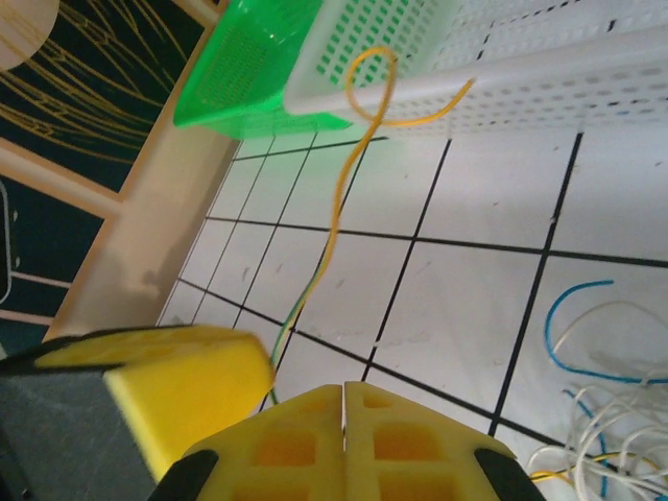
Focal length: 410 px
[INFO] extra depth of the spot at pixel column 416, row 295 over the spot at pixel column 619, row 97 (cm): 10
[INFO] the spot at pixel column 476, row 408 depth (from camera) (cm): 24
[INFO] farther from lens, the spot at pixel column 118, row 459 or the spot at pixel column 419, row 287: spot at pixel column 419, row 287
